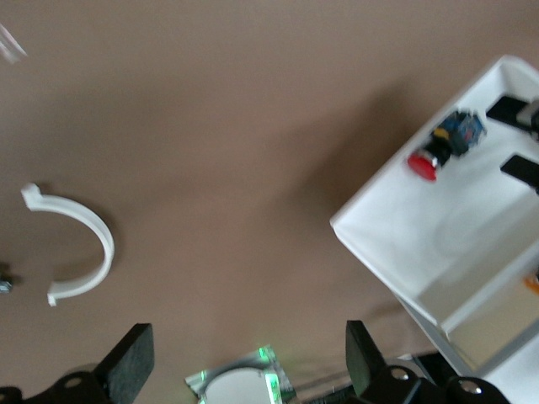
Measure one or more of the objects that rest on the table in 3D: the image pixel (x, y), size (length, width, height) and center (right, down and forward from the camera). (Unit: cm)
white curved plastic part: [34, 199]; [19.0, 10.0, 1.8]; [-27.9, 6.3, 47.0] cm

